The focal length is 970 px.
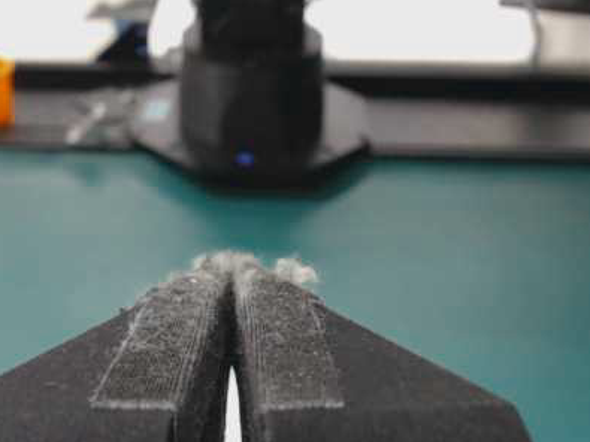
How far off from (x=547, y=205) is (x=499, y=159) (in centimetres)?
8.0

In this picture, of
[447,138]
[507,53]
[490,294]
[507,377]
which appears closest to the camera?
[507,377]

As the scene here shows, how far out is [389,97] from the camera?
95.5cm

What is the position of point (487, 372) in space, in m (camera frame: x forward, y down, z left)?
(0.597, 0.093, -0.118)

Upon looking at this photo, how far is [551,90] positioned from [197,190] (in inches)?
16.08

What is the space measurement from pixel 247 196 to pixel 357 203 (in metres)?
0.09

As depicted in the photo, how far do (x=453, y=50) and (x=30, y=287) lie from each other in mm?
602

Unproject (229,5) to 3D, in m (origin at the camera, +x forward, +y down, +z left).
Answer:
(0.744, -0.165, 0.050)

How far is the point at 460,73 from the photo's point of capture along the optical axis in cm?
97.5

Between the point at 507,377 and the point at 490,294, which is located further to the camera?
the point at 490,294

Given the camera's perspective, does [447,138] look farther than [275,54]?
Yes

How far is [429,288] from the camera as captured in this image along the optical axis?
2.209 ft

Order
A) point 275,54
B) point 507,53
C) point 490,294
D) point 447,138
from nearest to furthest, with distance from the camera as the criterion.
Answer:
point 490,294 → point 275,54 → point 447,138 → point 507,53

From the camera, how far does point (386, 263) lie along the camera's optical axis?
699 millimetres

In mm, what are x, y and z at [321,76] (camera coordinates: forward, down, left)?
(805, -119, -22)

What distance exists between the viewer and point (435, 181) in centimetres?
81.1

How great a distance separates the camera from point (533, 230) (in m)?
0.75

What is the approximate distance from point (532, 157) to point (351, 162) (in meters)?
0.16

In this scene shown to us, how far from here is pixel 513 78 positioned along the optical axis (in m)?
0.98

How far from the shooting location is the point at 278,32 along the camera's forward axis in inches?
29.89

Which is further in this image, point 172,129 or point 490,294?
point 172,129

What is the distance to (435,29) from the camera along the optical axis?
113.5cm

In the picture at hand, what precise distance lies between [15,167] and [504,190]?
402 mm
